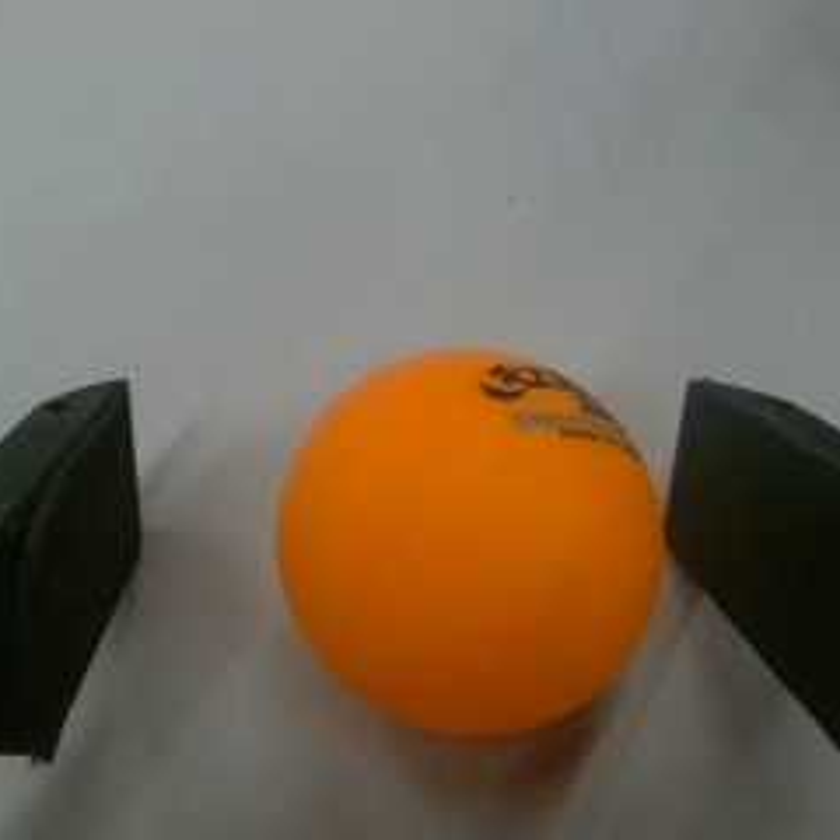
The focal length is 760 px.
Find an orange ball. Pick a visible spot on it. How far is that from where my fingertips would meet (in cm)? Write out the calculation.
Where the fingertips would meet: pixel (393, 433), depth ≈ 11.2 cm
Orange ball: pixel (470, 547), depth ≈ 6.4 cm
Ahead = object depth - fingertip depth = 6.4 - 11.2 = -4.8 cm
Right of the fingertips ≈ 0.2 cm
Down from the fingertips ≈ 0.9 cm
Distance = √(ahead² + right² + down²) = √((-4.8)² + 0.2² + 0.9²) = 4.9 cm
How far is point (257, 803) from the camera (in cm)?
8.9
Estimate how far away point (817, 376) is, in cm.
11.4
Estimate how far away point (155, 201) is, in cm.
13.1
